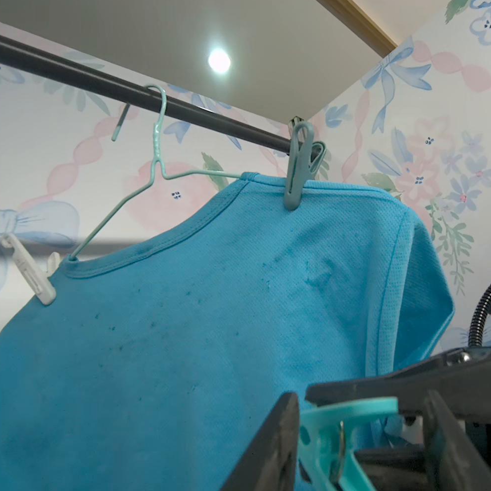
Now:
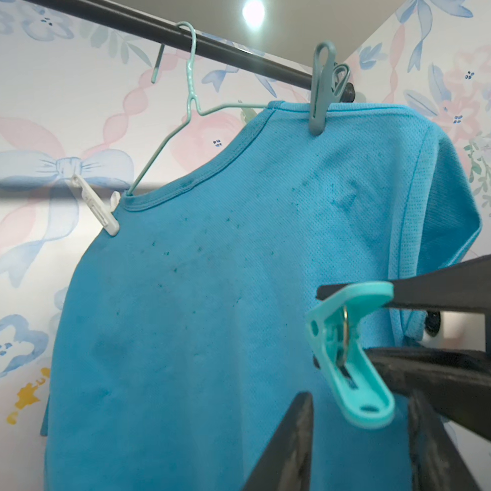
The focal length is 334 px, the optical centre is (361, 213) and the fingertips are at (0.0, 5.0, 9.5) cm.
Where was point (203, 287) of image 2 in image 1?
[154, 369]
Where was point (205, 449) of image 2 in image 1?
out of view
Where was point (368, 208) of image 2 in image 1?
[344, 288]
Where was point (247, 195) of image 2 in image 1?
[212, 268]
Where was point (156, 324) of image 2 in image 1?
[92, 412]
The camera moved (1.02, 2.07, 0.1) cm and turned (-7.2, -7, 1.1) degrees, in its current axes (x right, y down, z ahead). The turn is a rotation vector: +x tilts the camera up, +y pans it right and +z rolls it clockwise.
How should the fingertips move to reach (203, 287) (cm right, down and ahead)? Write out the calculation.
In image 1: (154, 369)
Lens distortion: small, but non-square pixels can throw off triangulation
Depth by eye ≈ 27.0 cm
Right of the camera ≈ -12.7 cm
Down from the camera ≈ 5.6 cm
Offset = (right, down, depth) - fingertips = (-12.7, 5.6, 27.0) - (0.0, 5.0, 9.5) = (-12.7, 0.6, 17.5) cm
Between the fingers? no
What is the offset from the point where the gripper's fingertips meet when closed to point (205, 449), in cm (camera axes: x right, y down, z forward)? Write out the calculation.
In image 1: out of view, so can't triangulate
Depth by eye ≈ 25.6 cm
Right of the camera ≈ -11.9 cm
Down from the camera ≈ 16.9 cm
Offset = (right, down, depth) - fingertips = (-11.9, 16.9, 25.6) - (0.0, 5.0, 9.5) = (-11.9, 11.9, 16.1) cm
Between the fingers? no
